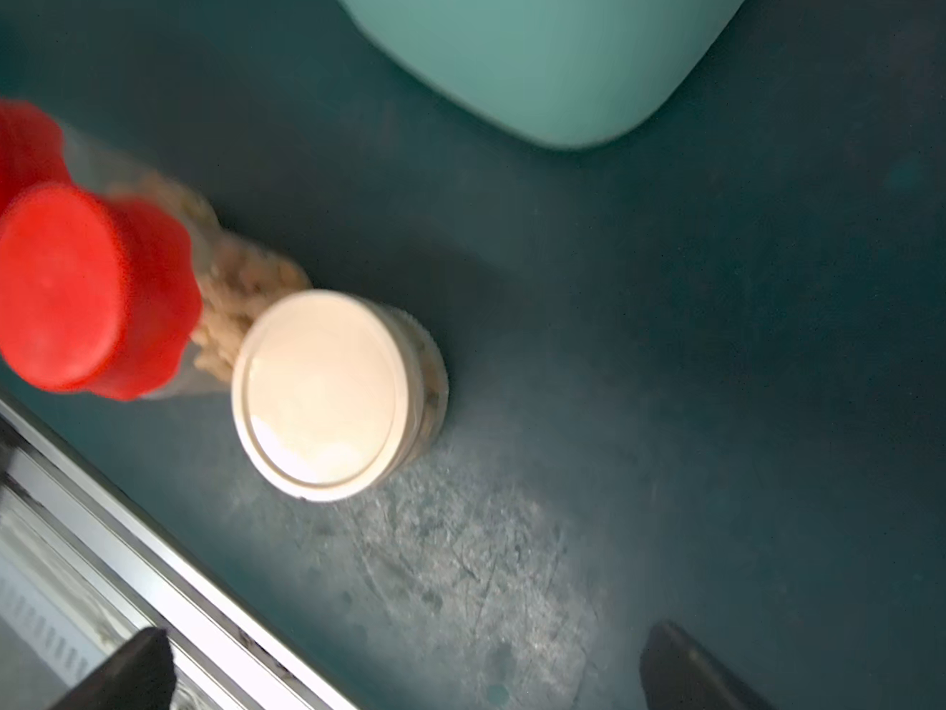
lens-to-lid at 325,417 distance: 7.7 inches
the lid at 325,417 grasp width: 3.1 inches
